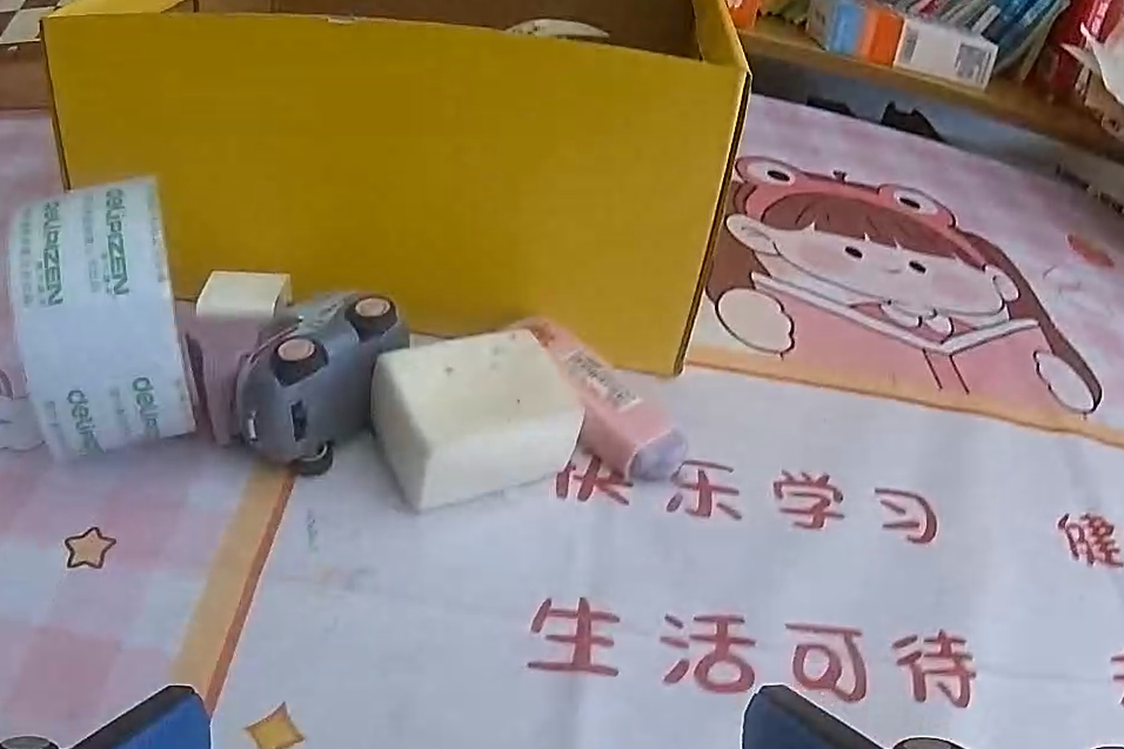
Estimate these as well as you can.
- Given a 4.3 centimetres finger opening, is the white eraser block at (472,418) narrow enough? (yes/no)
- No
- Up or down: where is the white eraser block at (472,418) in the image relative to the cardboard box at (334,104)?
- Down
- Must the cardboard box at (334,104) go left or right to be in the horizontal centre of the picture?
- Right
